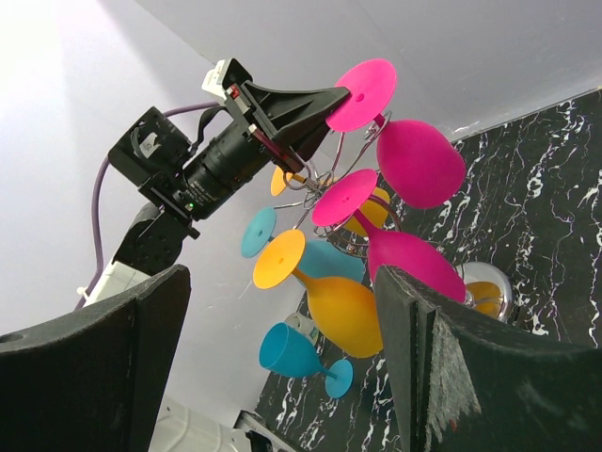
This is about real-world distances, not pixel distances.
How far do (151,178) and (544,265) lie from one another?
1.708ft

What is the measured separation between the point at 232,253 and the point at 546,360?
36.05 inches

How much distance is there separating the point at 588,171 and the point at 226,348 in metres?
0.80

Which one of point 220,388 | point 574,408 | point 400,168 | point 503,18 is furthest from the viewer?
point 220,388

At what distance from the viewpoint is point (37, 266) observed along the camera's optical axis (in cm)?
73.1

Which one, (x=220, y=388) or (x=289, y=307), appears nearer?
(x=220, y=388)

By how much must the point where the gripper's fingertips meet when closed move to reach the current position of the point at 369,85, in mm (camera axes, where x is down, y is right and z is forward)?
(-146, 69, 181)

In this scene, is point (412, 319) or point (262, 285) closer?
point (412, 319)

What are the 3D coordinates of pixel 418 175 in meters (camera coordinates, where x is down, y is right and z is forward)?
(-0.054, 0.117, 0.371)

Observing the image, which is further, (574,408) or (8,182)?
(8,182)

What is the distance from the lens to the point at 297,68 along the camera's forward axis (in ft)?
2.90

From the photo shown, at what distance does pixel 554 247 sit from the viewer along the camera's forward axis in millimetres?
514

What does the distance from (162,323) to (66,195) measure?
797mm

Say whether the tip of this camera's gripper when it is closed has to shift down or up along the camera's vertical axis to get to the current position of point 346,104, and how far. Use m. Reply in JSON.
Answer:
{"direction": "up", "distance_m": 0.132}

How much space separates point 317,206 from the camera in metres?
0.37

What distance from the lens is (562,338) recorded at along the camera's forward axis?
445 mm

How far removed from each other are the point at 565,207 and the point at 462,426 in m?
0.58

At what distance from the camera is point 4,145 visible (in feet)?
2.37

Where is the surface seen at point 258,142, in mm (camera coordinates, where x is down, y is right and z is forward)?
(-83, -42, 354)

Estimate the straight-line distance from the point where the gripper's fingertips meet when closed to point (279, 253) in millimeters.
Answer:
249

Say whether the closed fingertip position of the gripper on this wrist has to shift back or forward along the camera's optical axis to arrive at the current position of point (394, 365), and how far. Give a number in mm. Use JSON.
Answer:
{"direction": "back", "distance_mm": 29}

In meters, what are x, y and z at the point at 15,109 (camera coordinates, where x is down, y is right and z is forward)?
(-0.242, -0.577, 0.738)

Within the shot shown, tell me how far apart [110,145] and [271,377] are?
25.85 inches

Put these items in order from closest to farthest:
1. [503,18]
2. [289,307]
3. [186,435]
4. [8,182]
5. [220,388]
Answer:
1. [186,435]
2. [503,18]
3. [8,182]
4. [220,388]
5. [289,307]

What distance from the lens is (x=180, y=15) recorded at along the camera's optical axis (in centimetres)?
88.6

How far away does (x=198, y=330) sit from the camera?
2.880 feet

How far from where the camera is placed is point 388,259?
36.6 centimetres
